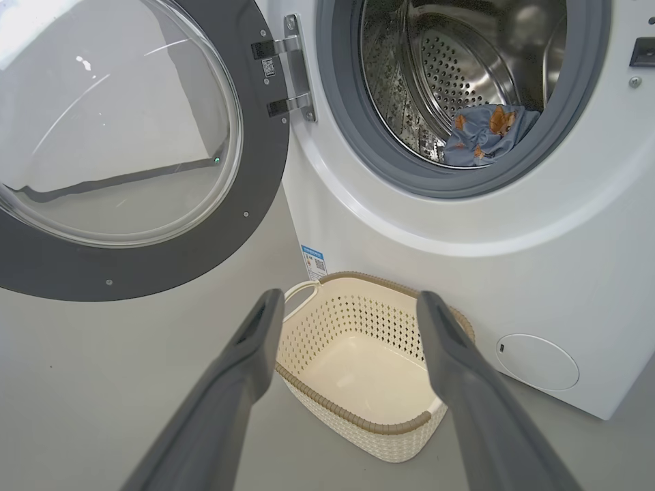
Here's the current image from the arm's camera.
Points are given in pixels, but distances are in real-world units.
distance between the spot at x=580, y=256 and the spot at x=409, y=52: 0.51m
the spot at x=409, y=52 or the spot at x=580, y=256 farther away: the spot at x=409, y=52
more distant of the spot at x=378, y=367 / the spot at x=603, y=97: the spot at x=378, y=367
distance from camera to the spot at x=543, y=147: 0.31m
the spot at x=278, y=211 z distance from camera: 1.10m
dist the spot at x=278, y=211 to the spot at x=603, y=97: 0.92m
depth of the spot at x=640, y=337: 0.32m
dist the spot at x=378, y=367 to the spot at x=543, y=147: 0.42m
